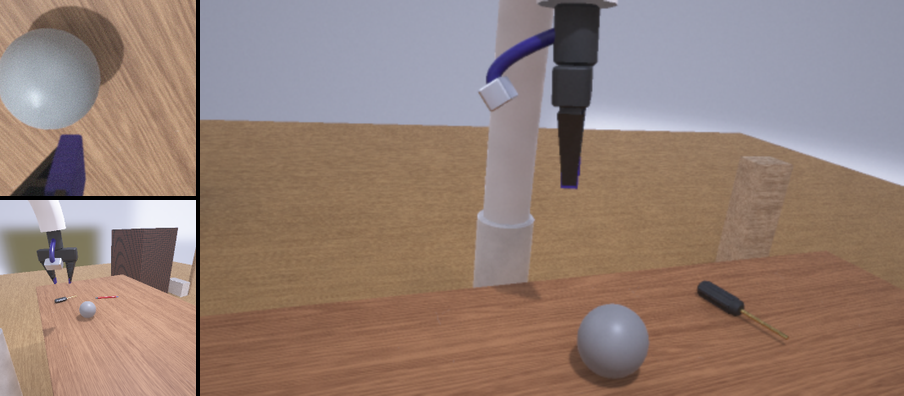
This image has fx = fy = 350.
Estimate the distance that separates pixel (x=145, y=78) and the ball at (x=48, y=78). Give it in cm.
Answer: around 9.3 centimeters
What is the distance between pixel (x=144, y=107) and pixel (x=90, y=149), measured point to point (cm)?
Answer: around 7.1 centimeters
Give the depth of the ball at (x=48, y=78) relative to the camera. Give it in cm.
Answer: around 20.9 centimeters
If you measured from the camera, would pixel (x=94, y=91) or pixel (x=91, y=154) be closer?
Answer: pixel (x=94, y=91)
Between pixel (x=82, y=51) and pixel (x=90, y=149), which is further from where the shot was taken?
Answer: pixel (x=90, y=149)
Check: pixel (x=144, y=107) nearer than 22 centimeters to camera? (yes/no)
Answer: no
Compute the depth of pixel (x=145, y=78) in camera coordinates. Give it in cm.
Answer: around 27.4 centimeters
